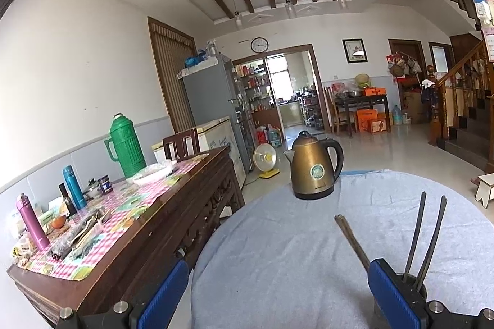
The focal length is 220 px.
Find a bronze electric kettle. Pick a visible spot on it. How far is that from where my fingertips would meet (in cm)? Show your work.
Where the fingertips would meet: at (275, 255), depth ≈ 13.1 cm
Bronze electric kettle: at (313, 177), depth ≈ 74.6 cm
Ahead = object depth − fingertip depth = 74.6 − 13.1 = 61.5 cm
Right of the fingertips ≈ 12.7 cm
Down from the fingertips ≈ -10.5 cm
Total distance = √(ahead² + right² + down²) = √(61.5² + 12.7² + (-10.5)²) = 63.7 cm
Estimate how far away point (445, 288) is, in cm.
31.3
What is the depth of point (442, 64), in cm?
360.5
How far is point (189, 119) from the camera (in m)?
2.800
